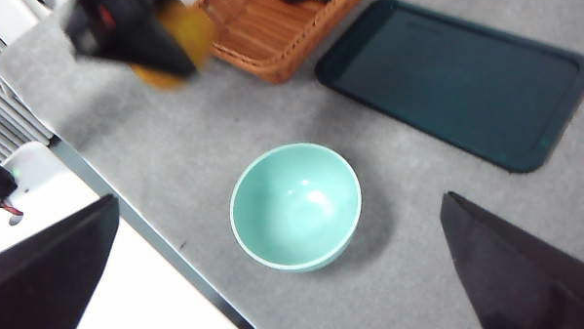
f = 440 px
Quick one: fingertip distance to the dark tray seen at (x=453, y=81) (m)? Format: JSON Answer: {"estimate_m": 0.418}
